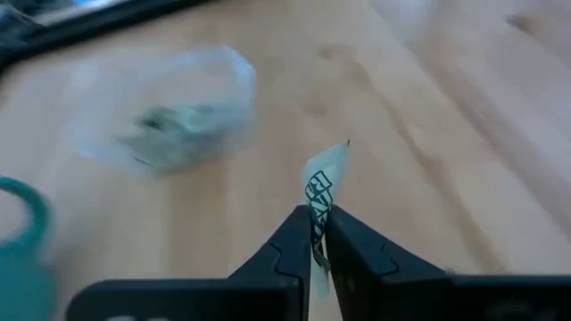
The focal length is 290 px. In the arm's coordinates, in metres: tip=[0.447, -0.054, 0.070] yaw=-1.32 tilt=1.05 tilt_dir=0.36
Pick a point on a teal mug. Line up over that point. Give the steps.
Teal mug: pixel (27, 279)
Going straight down, the gripper lands at: (314, 213)
Offset right in the image ≈ -0.191 m
Offset up in the image ≈ 0.005 m, after correcting for the viewing angle (in raw pixels, the point is below the landing spot)
Image right, in the arm's axes = (cos(yaw), sin(yaw)) = (cos(-1.32), sin(-1.32)) = (0.248, -0.969)
Image up, in the arm's axes = (-sin(yaw), cos(yaw)) = (0.969, 0.248)
Move = offset right * image right + offset up * image up = -0.191 * (0.248, -0.969) + 0.005 * (0.969, 0.248) = (-0.043, 0.186) m
New position = tip + move = (0.447, -0.054) + (-0.043, 0.186) = (0.404, 0.132) m
Distance to move = sqrt((-0.043)^2 + 0.186^2) = 0.191 m
Already lined up (within 0.02 m)? 0.191 >= 0.02, so no
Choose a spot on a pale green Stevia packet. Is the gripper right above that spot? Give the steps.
Pale green Stevia packet: pixel (324, 168)
Going straight down, the gripper lands at: (314, 213)
Offset right in the image ≈ 0.005 m
Offset up in the image ≈ 0.012 m
Image right, in the arm's axes = (cos(yaw), sin(yaw)) = (cos(-1.32), sin(-1.32)) = (0.248, -0.969)
Image up, in the arm's axes = (-sin(yaw), cos(yaw)) = (0.969, 0.248)
Move = offset right * image right + offset up * image up = 0.005 * (0.248, -0.969) + 0.012 * (0.969, 0.248) = (0.013, -0.002) m
New position = tip + move = (0.447, -0.054) + (0.013, -0.002) = (0.460, -0.056) m
Distance to move = sqrt(0.013^2 + (-0.002)^2) = 0.013 m
Lined up (within 0.02 m)? 0.013 < 0.02, so yes
